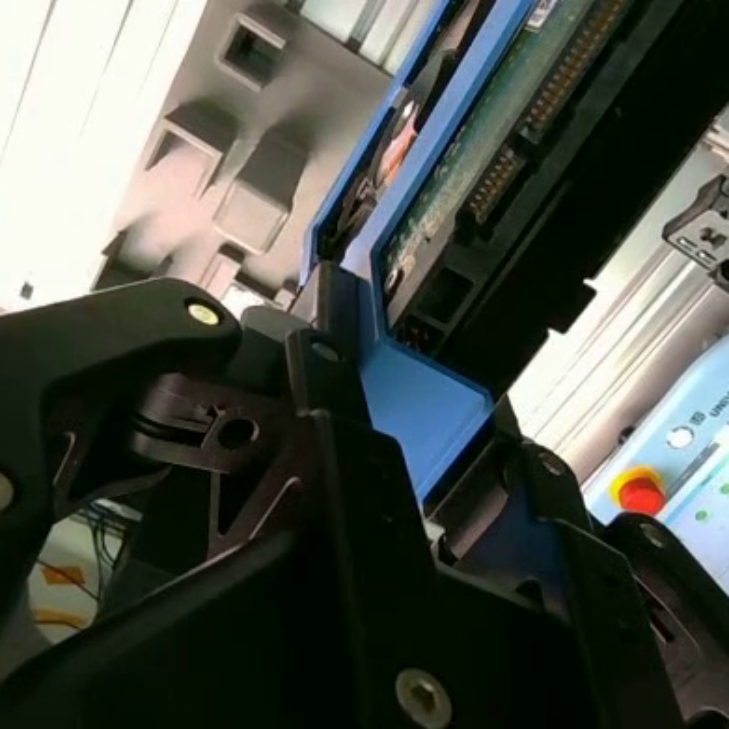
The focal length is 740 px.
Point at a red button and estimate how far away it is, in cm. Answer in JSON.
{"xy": [642, 496], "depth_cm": 50.9}
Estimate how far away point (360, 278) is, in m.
0.159
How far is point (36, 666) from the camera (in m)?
0.060
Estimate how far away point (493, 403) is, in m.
0.134
